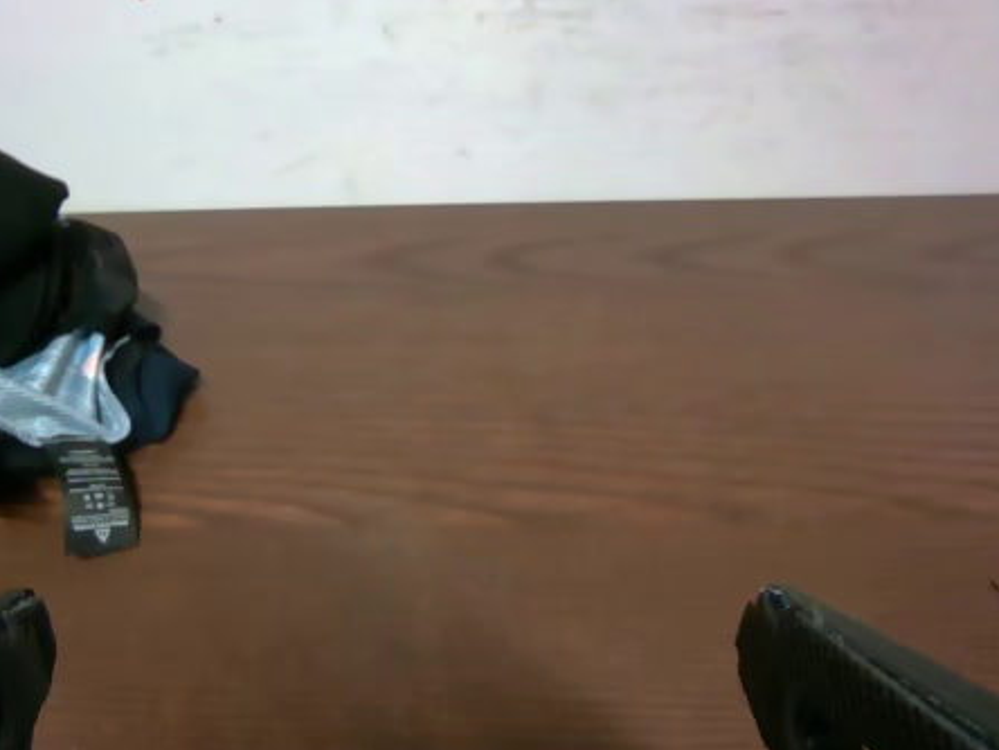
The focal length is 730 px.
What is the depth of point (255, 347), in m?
0.433
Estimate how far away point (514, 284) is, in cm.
48.7
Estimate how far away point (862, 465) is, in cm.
33.7
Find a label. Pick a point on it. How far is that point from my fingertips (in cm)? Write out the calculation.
Where the fingertips would meet: pixel (392, 627), depth ≈ 9.5 cm
Label: pixel (102, 505), depth ≈ 30.2 cm
Ahead = object depth − fingertip depth = 30.2 − 9.5 = 20.7 cm
Right of the fingertips ≈ -12.2 cm
Down from the fingertips ≈ 2.3 cm
Total distance = √(ahead² + right² + down²) = √(20.7² + (-12.2)² + 2.3²) = 24.1 cm
